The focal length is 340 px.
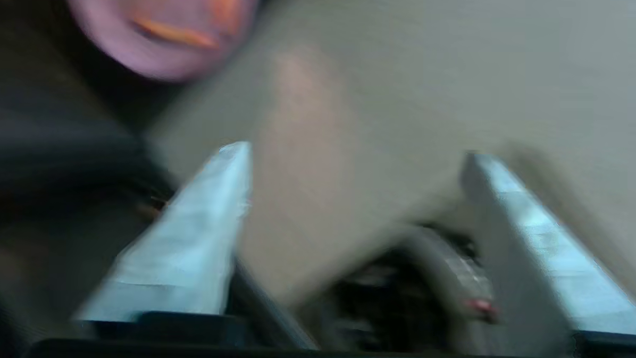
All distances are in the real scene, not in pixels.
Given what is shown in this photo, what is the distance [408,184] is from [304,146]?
0.382 feet

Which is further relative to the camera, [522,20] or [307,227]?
[307,227]

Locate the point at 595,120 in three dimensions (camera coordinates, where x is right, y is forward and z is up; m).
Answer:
(0.246, 0.297, 0.052)

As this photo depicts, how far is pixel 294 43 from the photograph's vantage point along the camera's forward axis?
36.1 centimetres

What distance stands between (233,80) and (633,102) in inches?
15.10

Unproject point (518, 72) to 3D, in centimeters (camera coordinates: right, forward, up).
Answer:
(18.3, 30.8, 9.8)

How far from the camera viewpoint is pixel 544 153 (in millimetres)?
311

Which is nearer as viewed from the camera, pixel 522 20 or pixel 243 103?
pixel 522 20

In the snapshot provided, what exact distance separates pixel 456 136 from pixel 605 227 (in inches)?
6.15

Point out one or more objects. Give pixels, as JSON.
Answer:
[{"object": "plate", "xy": [161, 26]}]

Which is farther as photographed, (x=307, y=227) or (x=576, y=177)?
(x=307, y=227)

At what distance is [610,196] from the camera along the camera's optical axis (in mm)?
302

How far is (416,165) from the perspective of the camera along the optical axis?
0.343 meters

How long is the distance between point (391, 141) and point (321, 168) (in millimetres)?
79

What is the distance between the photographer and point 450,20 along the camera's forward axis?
318 millimetres

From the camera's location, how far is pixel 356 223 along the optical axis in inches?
14.49

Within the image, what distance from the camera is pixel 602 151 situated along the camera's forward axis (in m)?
0.299

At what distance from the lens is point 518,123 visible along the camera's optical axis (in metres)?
0.313
